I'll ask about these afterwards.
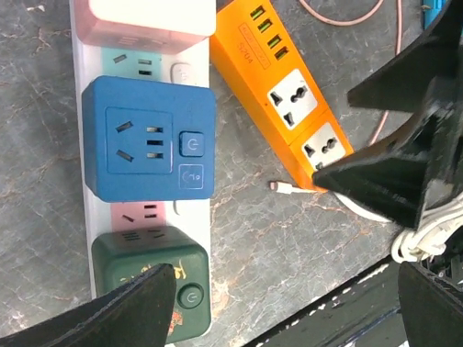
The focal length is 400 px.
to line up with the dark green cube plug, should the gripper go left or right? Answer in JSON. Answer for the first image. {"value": "left"}
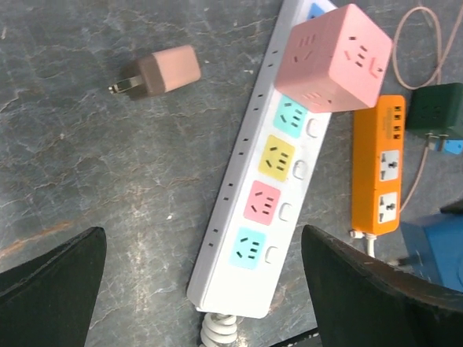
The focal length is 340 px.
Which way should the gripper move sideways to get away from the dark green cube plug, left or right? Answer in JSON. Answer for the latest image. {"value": "left"}
